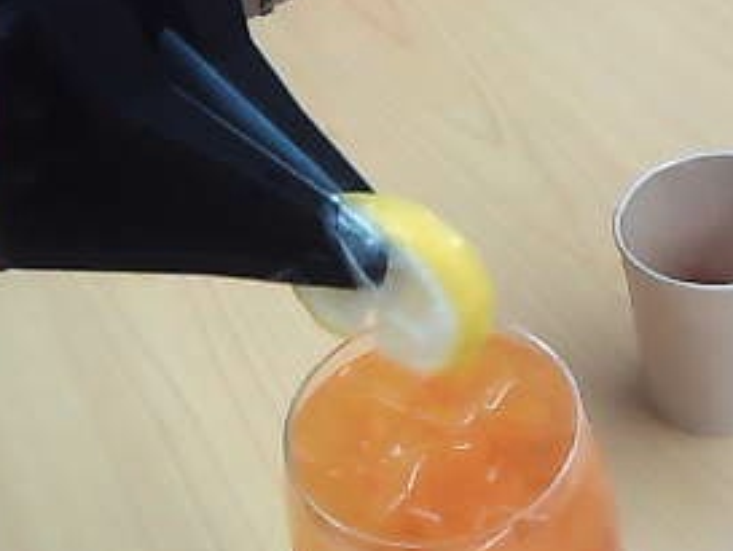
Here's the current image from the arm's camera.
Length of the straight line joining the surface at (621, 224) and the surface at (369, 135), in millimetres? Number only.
249
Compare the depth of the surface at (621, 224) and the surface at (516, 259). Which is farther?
surface at (516, 259)
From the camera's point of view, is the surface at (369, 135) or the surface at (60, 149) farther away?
surface at (369, 135)
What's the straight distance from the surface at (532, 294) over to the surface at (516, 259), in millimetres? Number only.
25
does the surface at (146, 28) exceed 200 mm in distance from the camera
Yep.
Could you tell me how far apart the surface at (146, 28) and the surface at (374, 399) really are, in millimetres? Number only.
94
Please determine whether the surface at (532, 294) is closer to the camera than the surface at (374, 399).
Nope.
